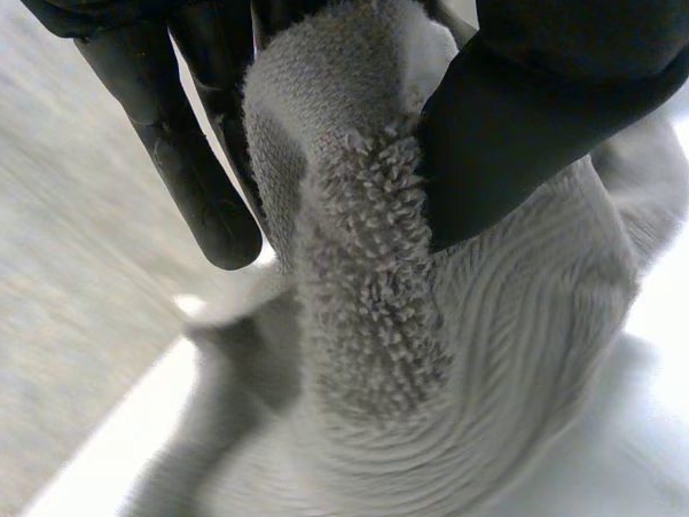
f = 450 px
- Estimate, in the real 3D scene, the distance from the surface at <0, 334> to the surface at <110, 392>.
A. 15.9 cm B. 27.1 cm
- A
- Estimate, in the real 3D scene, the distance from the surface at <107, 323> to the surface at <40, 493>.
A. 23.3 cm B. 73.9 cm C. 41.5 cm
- A
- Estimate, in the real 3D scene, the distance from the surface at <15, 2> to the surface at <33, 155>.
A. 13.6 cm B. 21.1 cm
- B
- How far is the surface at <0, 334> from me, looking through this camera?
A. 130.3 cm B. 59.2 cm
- B
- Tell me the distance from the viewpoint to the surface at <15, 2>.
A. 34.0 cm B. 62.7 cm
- B
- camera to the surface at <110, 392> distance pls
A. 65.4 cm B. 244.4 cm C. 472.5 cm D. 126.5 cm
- A
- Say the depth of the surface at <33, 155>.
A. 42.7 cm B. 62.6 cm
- B
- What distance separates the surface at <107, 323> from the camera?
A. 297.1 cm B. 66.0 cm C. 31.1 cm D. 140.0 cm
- B
